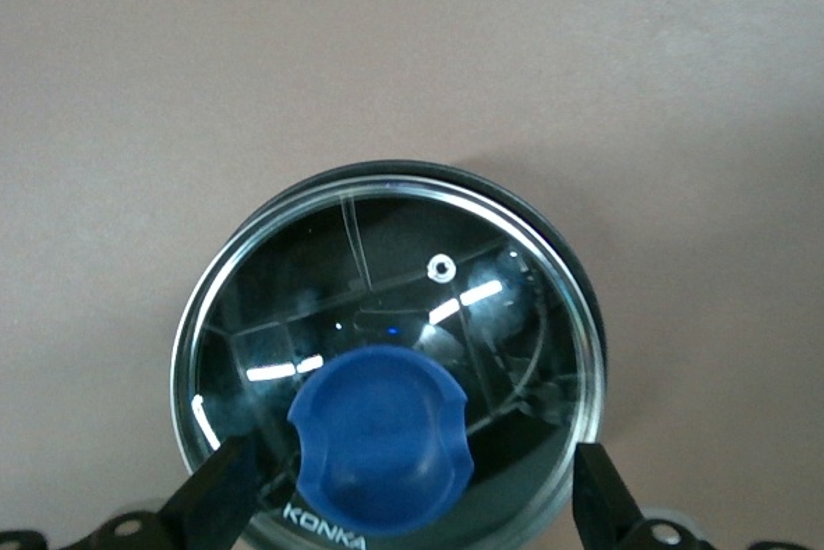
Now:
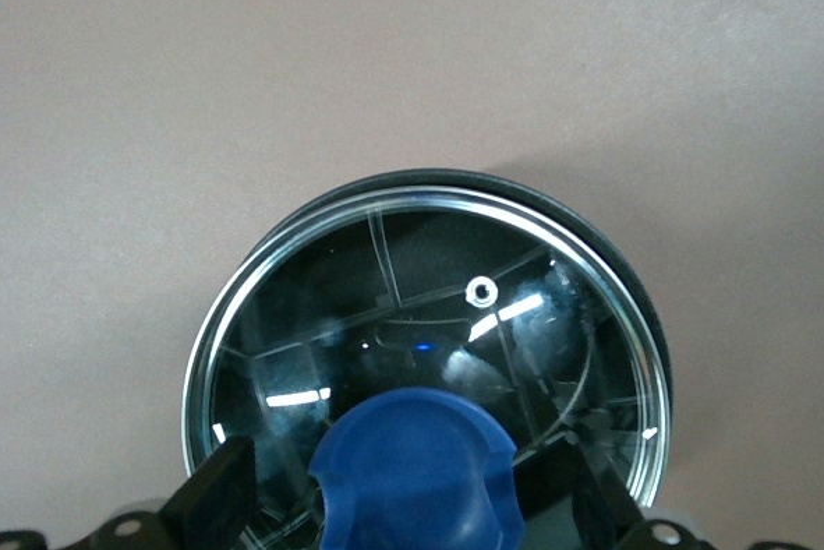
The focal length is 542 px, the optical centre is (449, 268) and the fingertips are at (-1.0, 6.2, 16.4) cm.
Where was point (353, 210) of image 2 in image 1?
[328, 195]
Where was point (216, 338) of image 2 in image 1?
[199, 317]
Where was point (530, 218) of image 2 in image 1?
[487, 206]
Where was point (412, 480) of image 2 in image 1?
[377, 427]
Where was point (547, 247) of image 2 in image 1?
[503, 234]
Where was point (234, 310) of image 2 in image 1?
[216, 290]
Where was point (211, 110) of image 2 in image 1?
[195, 102]
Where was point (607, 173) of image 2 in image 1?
[560, 170]
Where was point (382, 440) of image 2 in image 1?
[351, 392]
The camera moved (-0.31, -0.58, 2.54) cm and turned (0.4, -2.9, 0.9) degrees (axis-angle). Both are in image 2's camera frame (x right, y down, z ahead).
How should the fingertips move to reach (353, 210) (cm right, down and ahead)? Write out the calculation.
Same point in image 1: (328, 195)
Lens distortion: small
Without the rotation = (328, 195) rotated by (-0.4, 2.9, -0.9) degrees = (356, 201)
Disparity in y = 201 - 210 = -9 px, too small to triangulate
Depth by eye ≈ 18.2 cm
Right of the camera = (x - centre x) × depth / focal length = (353 - 449) × 18.2 / 542 = -3.2 cm
Down from the camera = (y - centre y) × depth / focal length = (210 - 268) × 18.2 / 542 = -1.9 cm
Offset = (right, down, depth) - fingertips = (-3.2, -1.9, 18.2) - (-1.0, 6.2, 16.4) = (-2.2, -8.1, 1.8) cm
Would closing now pinch that exact spot? no
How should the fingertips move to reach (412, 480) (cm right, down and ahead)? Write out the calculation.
Same point in image 1: (377, 427)
Lens distortion: small
Without the rotation = (377, 427) rotated by (-0.4, 2.9, -0.9) degrees = (407, 431)
Disparity in y = 431 - 480 = -49 px
Pixels from centre = 431 - 268 = 163 px
Depth = (focal length × move down - pixels from centre × move ahead) / disparity = (542 × (-0.58) - 163 × 2.54) / (-49) = (-314.36 - 414.02) / (-49) = -728.38 / (-49) = 14.9 cm
Right of the camera = (x - centre x) × depth / focal length = (412 - 449) × 14.9 / 542 = -1.0 cm
Down from the camera = (y - centre y) × depth / focal length = (480 - 268) × 14.9 / 542 = 5.8 cm
Offset = (right, down, depth) - fingertips = (-1.0, 5.8, 14.9) - (-1.0, 6.2, 16.4) = (0.0, -0.4, -1.5) cm
Would closing now pinch that exact spot? yes
